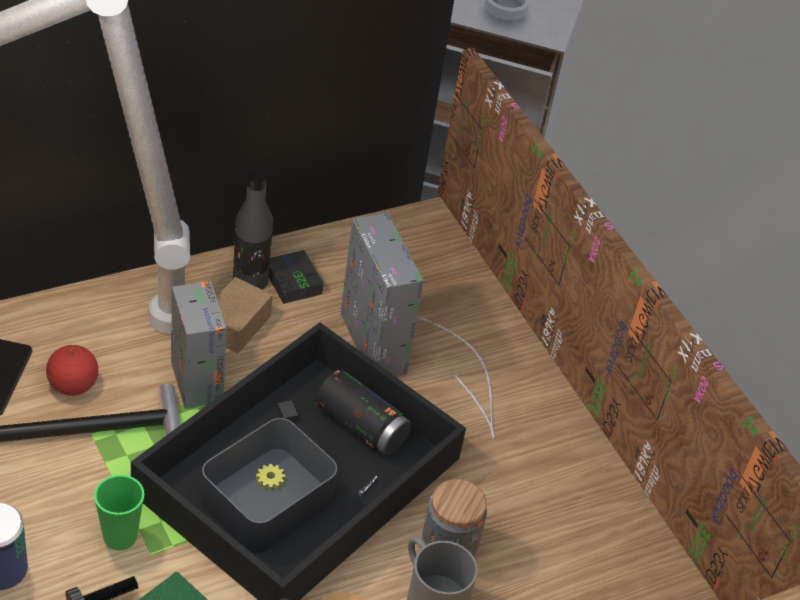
(1) What is the depth value of the hammer seen at (101, 422)?
Solution: about 7.5 ft
(2) Is the bolt seen at (105, 592) or point (638, 57) the nearer one?
Solution: the bolt seen at (105, 592)
(3) How far is point (75, 427) from me, looking through this camera?
Solution: about 7.5 ft
